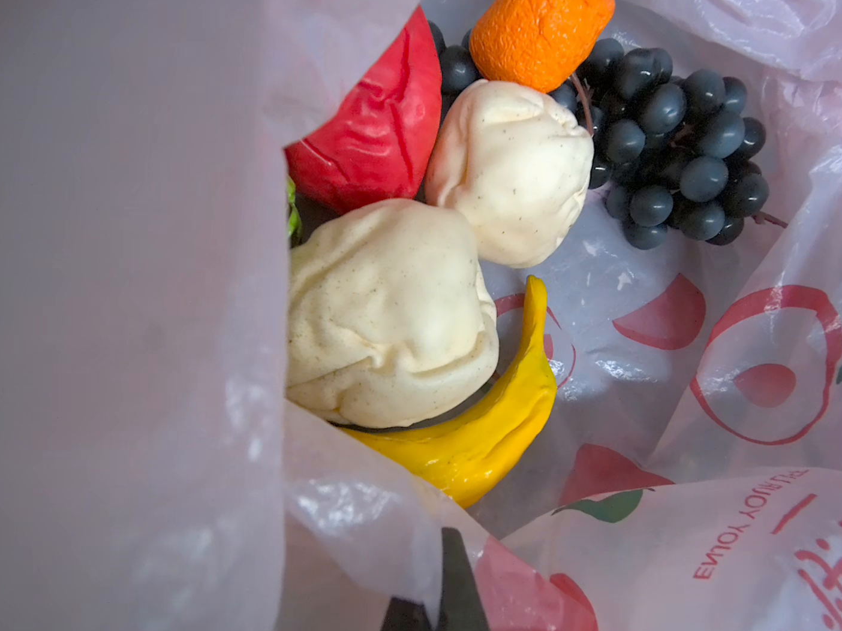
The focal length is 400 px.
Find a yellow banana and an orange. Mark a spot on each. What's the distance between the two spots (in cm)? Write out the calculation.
Yellow banana: pixel (462, 452), depth ≈ 13.8 cm
Orange: pixel (538, 30), depth ≈ 14.5 cm
Difference across the image ≈ 14.3 cm
Depth difference = 14.5 − 13.8 = 0.7 cm
Total distance = √(difference across the image² + depth difference²) = √(14.3² + 0.7²) = 14.3 cm
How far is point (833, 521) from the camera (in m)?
0.124
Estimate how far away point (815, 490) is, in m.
0.130
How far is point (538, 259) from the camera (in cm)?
15.9
